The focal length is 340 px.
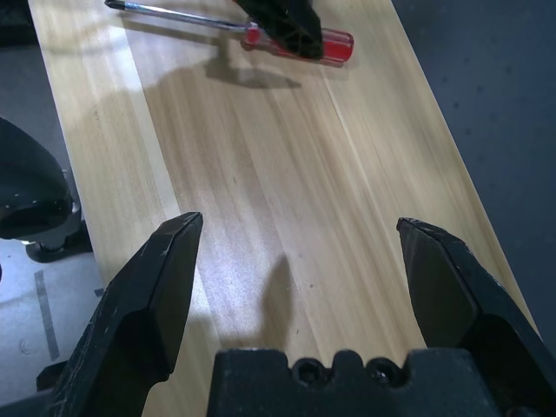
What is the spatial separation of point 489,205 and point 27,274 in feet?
2.523

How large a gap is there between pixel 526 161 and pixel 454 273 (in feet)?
0.692

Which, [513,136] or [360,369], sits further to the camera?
[513,136]

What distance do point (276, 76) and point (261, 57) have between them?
0.062 ft

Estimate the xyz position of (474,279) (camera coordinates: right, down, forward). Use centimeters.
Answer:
(5.0, 1.8, 8.4)

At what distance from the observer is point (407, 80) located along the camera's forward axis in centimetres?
29.3

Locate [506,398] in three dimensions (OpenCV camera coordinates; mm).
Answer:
(50, 41, 72)

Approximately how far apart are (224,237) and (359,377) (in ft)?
0.546

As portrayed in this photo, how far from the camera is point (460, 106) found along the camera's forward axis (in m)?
0.277

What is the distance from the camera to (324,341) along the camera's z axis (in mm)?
217

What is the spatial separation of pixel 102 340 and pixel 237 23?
26.0 cm

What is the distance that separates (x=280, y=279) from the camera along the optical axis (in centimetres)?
22.1

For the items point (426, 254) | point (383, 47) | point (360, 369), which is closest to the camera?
point (360, 369)

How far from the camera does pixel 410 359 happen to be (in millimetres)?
62

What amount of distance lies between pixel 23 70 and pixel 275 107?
2.636 ft

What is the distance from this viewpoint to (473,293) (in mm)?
80

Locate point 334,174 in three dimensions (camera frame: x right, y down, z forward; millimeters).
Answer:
(45, -24, 251)

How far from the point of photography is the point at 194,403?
191 mm

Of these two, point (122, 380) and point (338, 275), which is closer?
point (122, 380)

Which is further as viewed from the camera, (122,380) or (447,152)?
(447,152)

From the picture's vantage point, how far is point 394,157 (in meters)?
0.268

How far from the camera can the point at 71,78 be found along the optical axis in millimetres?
218

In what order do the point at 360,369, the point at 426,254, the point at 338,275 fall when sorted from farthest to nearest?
the point at 338,275, the point at 426,254, the point at 360,369
